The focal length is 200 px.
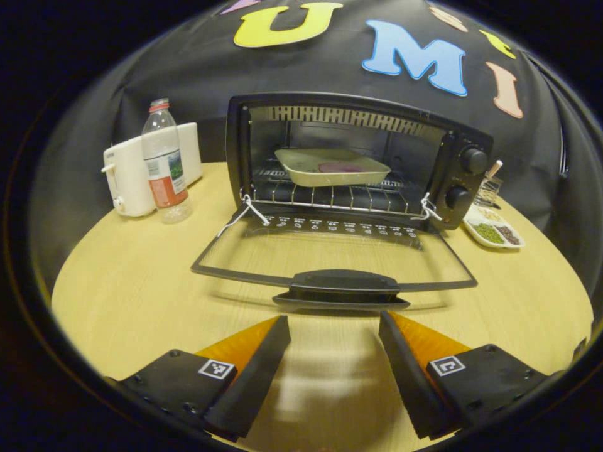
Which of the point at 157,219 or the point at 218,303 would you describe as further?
the point at 157,219

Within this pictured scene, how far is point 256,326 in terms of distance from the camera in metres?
0.123

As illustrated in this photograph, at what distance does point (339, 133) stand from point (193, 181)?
37.1 centimetres

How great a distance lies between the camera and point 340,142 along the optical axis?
1.467 ft

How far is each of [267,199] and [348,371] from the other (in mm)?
254

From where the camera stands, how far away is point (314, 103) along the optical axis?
0.598 ft

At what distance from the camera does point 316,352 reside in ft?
0.442

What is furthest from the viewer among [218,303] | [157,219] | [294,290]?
[157,219]

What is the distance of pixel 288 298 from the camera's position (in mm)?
158

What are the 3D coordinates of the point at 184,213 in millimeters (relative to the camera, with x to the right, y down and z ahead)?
(-203, -26, 303)

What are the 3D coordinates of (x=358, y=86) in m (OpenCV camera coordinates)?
(0.138, -0.443, 0.411)

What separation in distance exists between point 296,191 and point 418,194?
7.27 inches

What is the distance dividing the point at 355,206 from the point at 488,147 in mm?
225

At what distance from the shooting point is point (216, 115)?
1.579 feet

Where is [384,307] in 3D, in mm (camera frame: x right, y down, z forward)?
(69, 80, 147)

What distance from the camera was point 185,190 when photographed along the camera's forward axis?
292 mm

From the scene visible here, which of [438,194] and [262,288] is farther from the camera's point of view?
[438,194]

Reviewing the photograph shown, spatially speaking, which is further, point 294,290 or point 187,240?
point 187,240

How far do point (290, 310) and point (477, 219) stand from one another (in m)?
0.407

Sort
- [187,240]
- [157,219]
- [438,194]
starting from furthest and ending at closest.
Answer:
1. [157,219]
2. [187,240]
3. [438,194]

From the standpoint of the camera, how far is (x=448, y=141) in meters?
0.185

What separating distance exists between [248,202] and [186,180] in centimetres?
24.9

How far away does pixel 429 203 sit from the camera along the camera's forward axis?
24.2 cm
